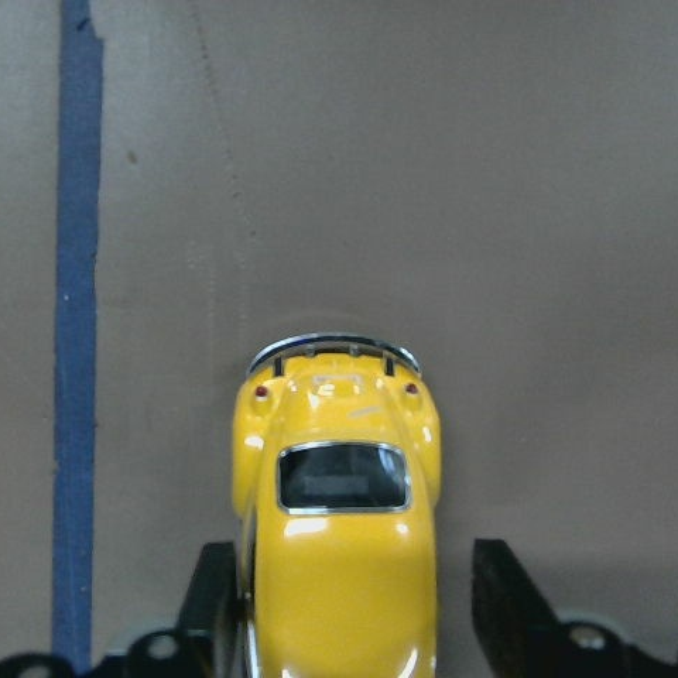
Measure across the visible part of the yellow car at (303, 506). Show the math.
True size ≈ 4.5 cm
Edges: (233, 506), (435, 506)
Size in the image = 435 − 233 = 202 px
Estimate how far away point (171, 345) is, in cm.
16.3
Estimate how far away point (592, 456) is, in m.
0.168
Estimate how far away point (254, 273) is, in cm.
16.2
